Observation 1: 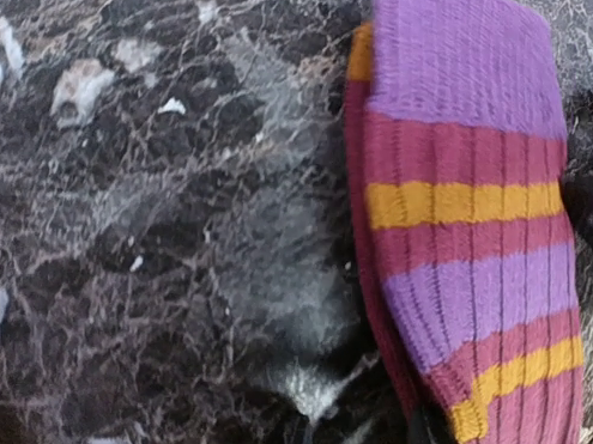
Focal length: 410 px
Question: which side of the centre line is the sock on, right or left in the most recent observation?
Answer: right

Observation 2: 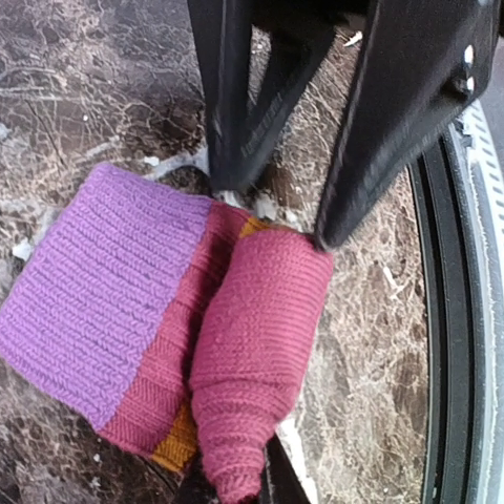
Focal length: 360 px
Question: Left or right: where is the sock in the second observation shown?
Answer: left

